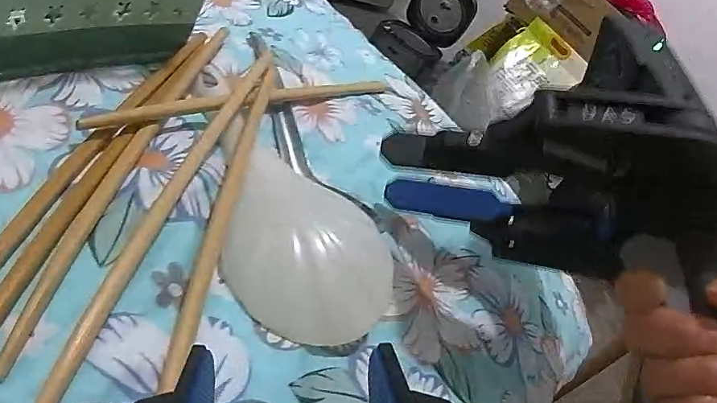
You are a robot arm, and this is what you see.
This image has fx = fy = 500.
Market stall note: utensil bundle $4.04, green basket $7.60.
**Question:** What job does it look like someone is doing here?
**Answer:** Picking up or tidying utensils

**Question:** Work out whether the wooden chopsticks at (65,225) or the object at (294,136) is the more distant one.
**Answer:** The object at (294,136).

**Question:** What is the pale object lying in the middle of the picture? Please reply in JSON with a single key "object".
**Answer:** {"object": "white rice spoon"}

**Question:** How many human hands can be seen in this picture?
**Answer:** One hand can be seen, at the right edge.

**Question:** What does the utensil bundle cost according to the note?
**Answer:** $4.04

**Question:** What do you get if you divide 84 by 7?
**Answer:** 12

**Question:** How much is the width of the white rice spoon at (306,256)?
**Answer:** Approximately 7.2 centimetres.

